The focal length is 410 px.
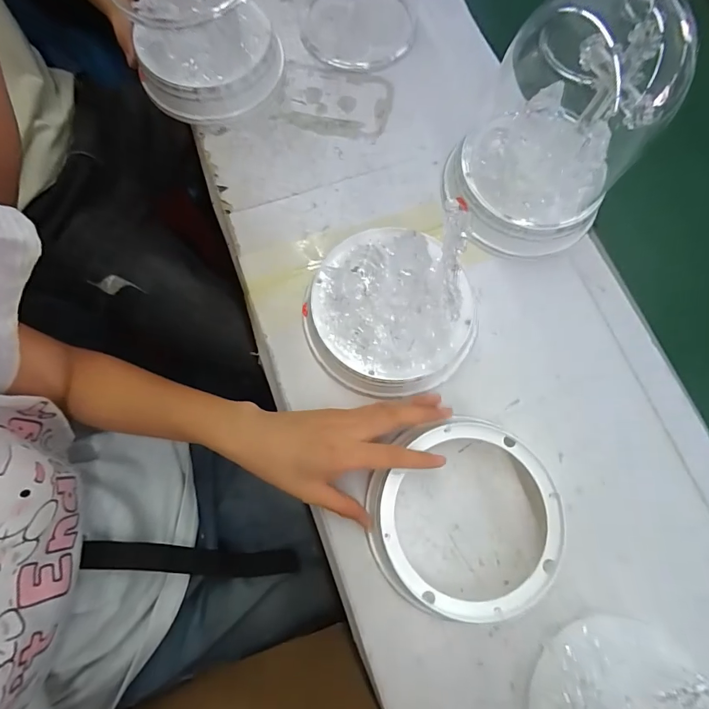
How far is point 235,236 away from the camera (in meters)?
0.405

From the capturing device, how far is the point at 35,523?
0.893 ft

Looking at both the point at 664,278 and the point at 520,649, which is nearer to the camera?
the point at 520,649

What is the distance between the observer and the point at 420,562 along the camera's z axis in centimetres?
33.0

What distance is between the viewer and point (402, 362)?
34.0 cm

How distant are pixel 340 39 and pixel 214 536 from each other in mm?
577

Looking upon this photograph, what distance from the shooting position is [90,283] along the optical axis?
56.5 cm

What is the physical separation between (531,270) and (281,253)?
241 millimetres

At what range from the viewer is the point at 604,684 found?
29.6cm

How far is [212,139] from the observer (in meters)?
0.435

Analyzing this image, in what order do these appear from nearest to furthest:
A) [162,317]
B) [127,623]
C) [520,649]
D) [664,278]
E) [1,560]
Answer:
[1,560] < [520,649] < [127,623] < [664,278] < [162,317]

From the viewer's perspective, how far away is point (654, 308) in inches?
21.55

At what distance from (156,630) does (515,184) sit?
552mm

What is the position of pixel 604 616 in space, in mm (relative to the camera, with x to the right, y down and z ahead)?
(192, 201, 318)

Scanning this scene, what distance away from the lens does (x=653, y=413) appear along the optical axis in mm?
362

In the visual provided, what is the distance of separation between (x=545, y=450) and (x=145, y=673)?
45.1 cm

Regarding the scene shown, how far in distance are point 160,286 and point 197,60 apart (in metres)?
0.295

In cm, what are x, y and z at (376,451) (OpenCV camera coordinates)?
(1.6, 7.2, 30.4)

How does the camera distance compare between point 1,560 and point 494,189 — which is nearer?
point 1,560

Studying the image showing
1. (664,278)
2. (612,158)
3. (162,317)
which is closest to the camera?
(612,158)

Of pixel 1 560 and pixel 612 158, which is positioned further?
pixel 612 158

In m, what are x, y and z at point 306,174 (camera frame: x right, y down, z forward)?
(-0.049, -0.184, 0.425)

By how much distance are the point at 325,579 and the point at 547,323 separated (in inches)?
15.23
